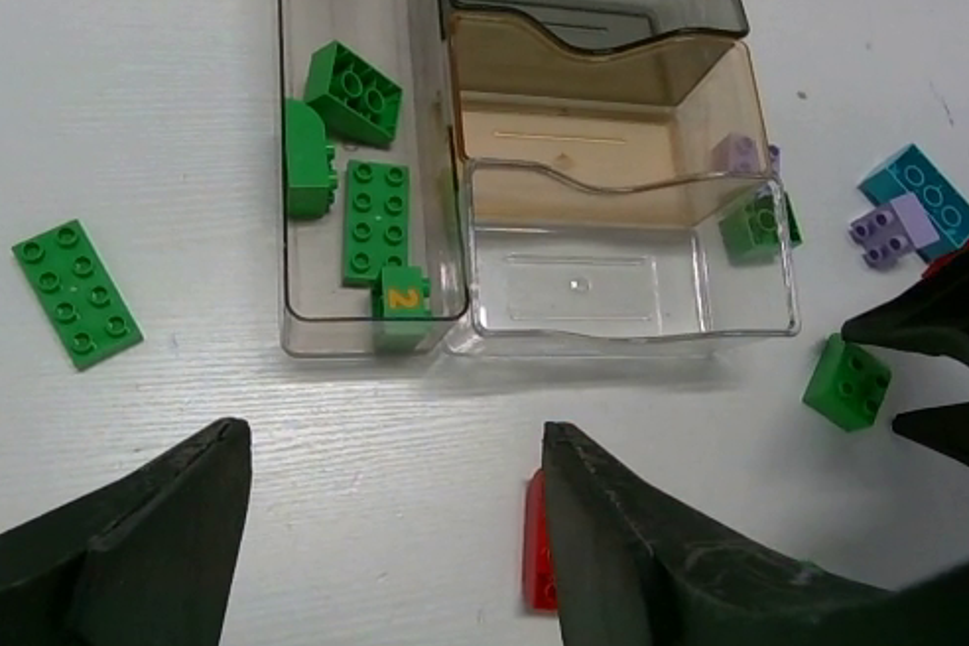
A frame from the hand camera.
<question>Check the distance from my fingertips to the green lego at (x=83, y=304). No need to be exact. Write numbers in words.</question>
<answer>twenty-five centimetres</answer>
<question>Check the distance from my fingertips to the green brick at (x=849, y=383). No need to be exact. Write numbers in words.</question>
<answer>thirty-five centimetres</answer>
